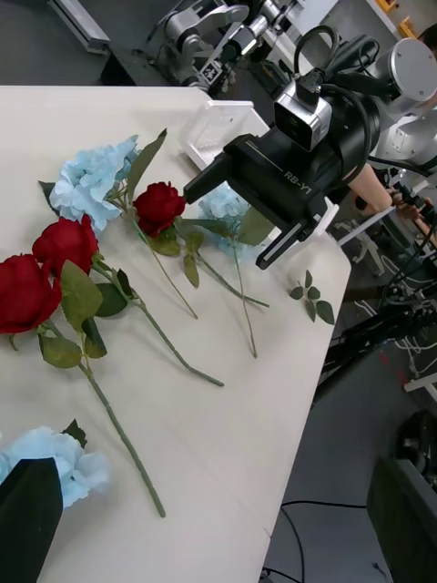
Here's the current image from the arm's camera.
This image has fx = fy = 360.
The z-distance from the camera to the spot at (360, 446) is 204 centimetres.
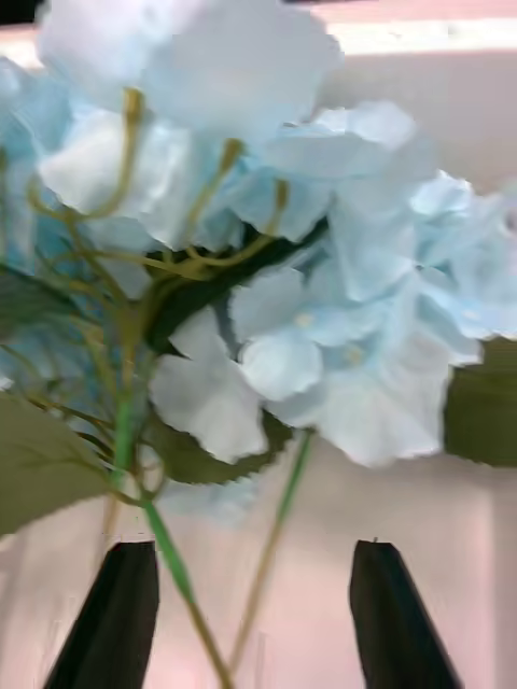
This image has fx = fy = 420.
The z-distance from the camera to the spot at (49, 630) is 21 centimetres.
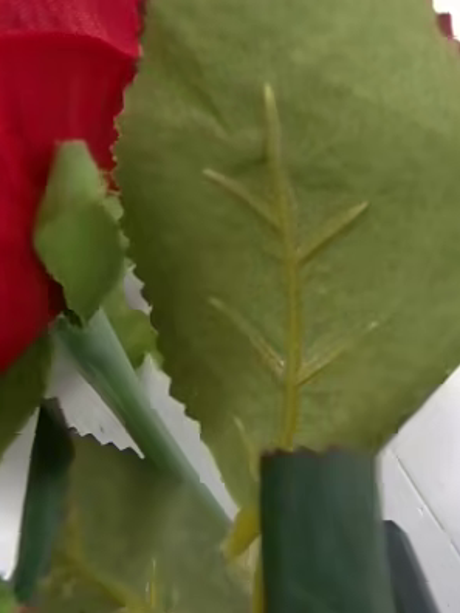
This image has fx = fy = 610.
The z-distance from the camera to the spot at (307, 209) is 7 centimetres.
